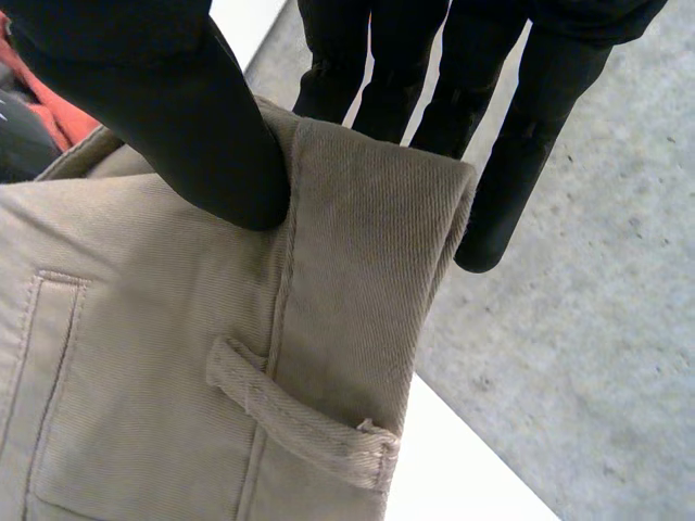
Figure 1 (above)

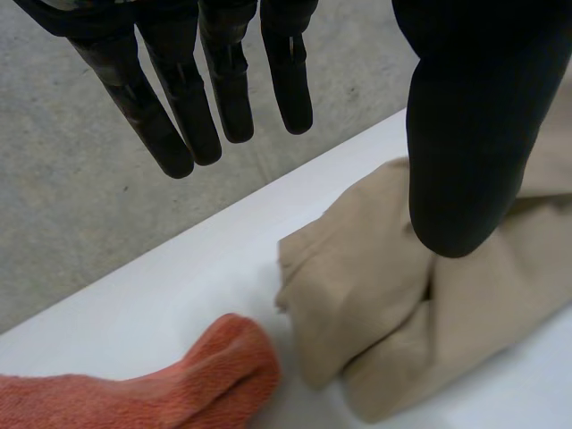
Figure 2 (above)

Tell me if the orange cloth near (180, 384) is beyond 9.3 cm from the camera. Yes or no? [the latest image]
yes

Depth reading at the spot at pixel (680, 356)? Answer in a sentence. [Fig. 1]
The spot at pixel (680, 356) has a depth from the camera of 58.0 cm.

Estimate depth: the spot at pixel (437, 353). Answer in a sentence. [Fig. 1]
The range from the camera to the spot at pixel (437, 353) is 74.5 cm.

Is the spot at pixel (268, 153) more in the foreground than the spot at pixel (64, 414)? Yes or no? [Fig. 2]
no

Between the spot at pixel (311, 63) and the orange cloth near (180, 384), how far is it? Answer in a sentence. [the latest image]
As the crow flies, the orange cloth near (180, 384) to the spot at pixel (311, 63) is 55.6 cm.

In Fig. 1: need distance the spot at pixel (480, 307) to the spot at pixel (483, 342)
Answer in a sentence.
The spot at pixel (480, 307) and the spot at pixel (483, 342) are 5.8 cm apart.

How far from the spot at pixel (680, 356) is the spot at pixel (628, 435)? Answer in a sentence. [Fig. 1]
Taking depth into account, the spot at pixel (628, 435) and the spot at pixel (680, 356) are 13.4 cm apart.

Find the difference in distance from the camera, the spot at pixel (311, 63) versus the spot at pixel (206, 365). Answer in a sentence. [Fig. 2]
The depth of the spot at pixel (311, 63) exceeds that of the spot at pixel (206, 365) by 41.6 cm.

